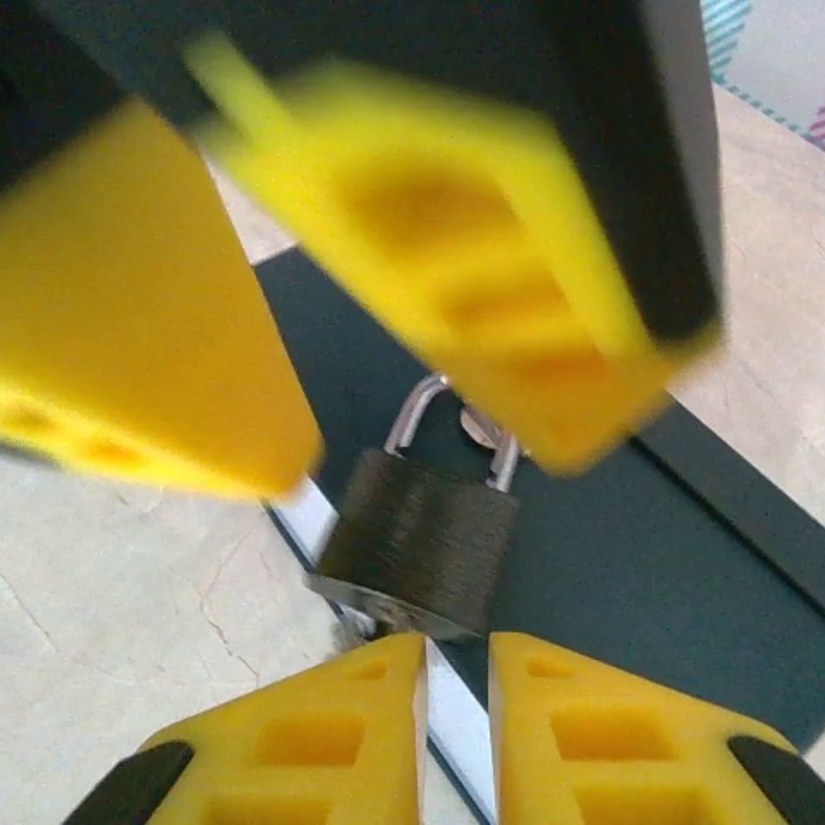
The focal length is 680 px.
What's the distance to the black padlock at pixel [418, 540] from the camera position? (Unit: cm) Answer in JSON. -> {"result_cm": 11.4}
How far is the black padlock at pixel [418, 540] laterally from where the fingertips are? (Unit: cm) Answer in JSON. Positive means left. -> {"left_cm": 0.6}
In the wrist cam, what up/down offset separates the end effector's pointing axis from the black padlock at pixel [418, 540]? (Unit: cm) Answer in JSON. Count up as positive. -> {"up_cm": 0.3}
